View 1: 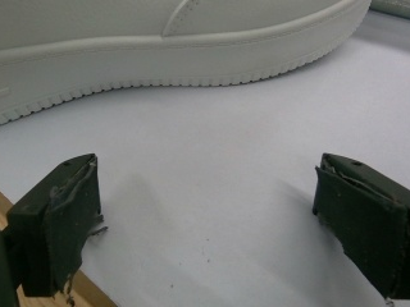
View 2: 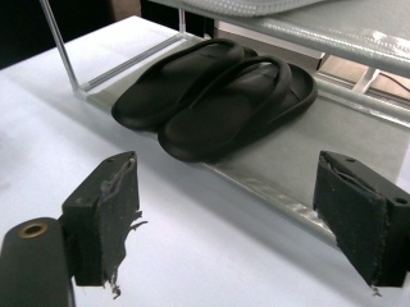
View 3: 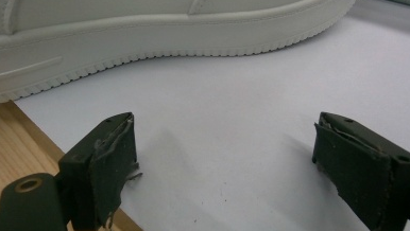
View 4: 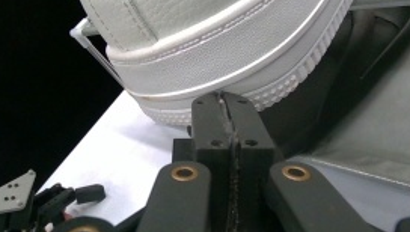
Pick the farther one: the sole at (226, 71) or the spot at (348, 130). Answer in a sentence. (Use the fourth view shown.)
Out of the sole at (226, 71) and the spot at (348, 130), the one further from the camera is the spot at (348, 130).
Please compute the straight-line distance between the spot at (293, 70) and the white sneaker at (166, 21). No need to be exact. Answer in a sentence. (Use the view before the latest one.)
A string stretched from the spot at (293, 70) to the white sneaker at (166, 21) would measure 8 cm.
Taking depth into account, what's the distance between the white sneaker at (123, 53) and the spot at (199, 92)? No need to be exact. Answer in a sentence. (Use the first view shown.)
Measured point to point, the white sneaker at (123, 53) and the spot at (199, 92) are 4 cm apart.
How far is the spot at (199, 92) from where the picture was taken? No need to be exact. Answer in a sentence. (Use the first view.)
The distance between the lens and the spot at (199, 92) is 14 cm.
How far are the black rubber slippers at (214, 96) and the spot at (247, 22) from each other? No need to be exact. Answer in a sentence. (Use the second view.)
The distance of the black rubber slippers at (214, 96) from the spot at (247, 22) is about 20 cm.
